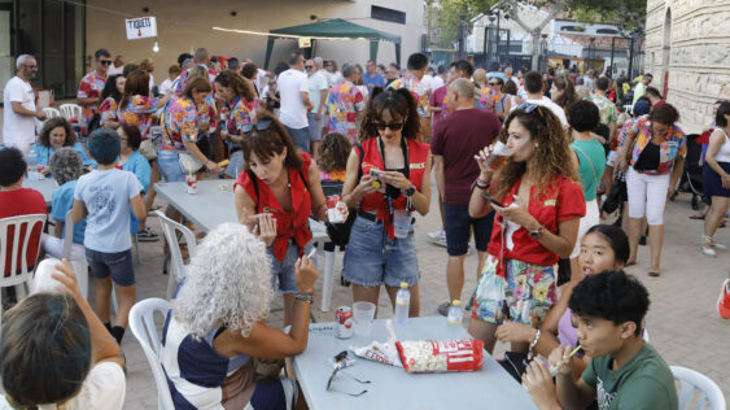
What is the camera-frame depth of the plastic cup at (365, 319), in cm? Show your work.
Edge pixels: (364, 301), (364, 337)
Physical span parallel to the image plane ≈ 16.3 cm
Span in the image = 337 - 301 = 36 px
Focal length ≈ 620 px
Distance from the camera = focal length · physical span / span in the image = 620 · 16.3 / 36 = 280.7 cm
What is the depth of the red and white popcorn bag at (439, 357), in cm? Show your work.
Edge pixels: (399, 357), (483, 354)
Physical span parallel to the image plane ≈ 33.9 cm
Span in the image = √((483 - 399)² + (357 - 354)²) = 84 px
Distance from the camera = focal length · physical span / span in the image = 620 · 33.9 / 84 = 250.2 cm
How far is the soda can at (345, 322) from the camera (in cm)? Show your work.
Edge pixels: (344, 305), (344, 339)
Physical span parallel to the image plane ≈ 14.7 cm
Span in the image = 339 - 305 = 34 px
Distance from the camera = focal length · physical span / span in the image = 620 · 14.7 / 34 = 268.1 cm
